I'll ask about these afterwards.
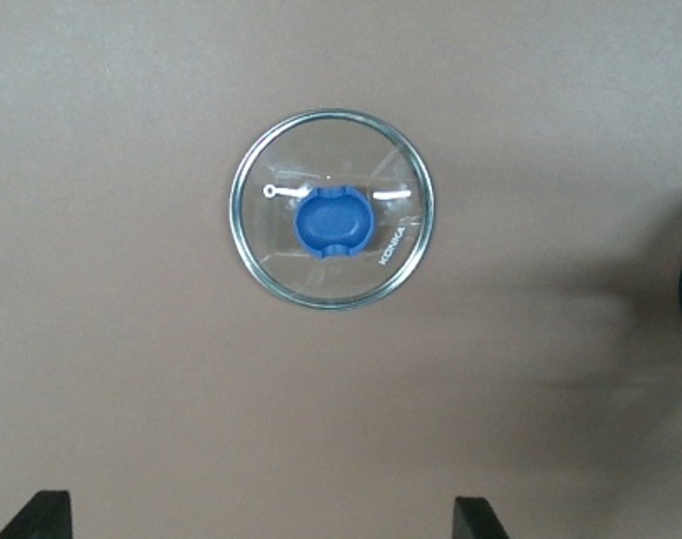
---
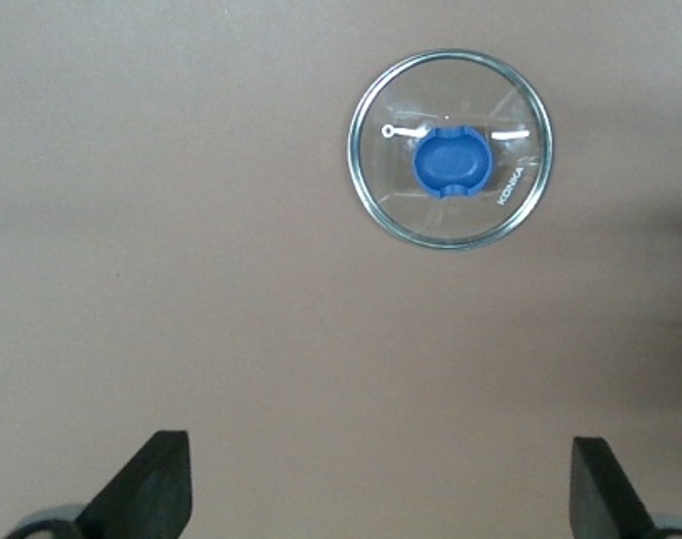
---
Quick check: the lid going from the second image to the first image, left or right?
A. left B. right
A
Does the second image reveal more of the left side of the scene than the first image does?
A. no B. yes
B
